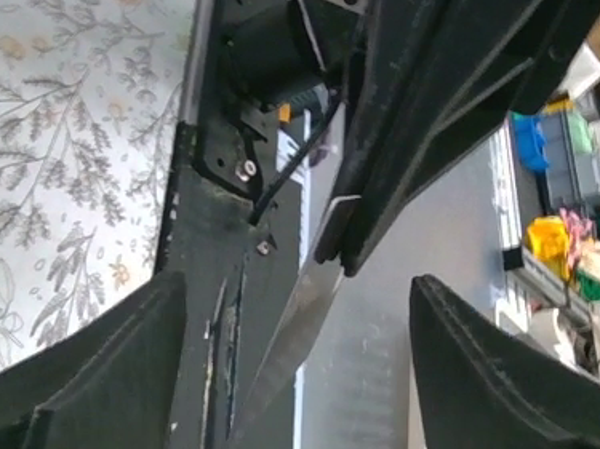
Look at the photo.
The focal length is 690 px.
From the camera, how far is the spot at <506, 288>? 830 millimeters
How far does the spot at <322, 424> sit from the spot at <426, 197>? 313 millimeters
For this image, determine the depth of the spot at <95, 88>. 389 millimeters
Report the point-to-point distance between the spot at <39, 74> and the spot at <95, 88>. 36 millimeters
In this picture, how far from the camera is the spot at <322, 424>? 477 millimeters
